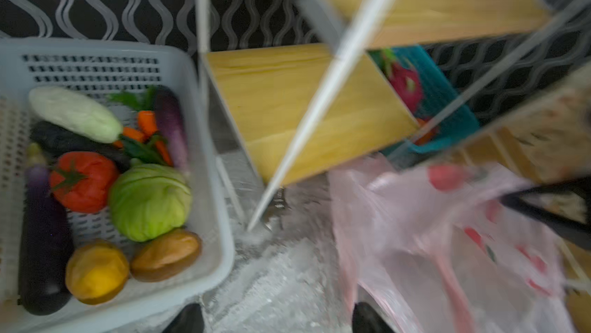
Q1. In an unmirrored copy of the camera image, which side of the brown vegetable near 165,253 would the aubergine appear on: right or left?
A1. left

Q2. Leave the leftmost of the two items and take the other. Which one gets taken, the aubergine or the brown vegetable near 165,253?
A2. the brown vegetable

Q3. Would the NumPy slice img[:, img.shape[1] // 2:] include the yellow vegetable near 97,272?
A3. no

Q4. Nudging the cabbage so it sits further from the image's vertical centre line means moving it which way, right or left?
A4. left

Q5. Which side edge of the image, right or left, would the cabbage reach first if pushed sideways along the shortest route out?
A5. left

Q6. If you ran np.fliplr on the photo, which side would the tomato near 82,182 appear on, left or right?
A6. right

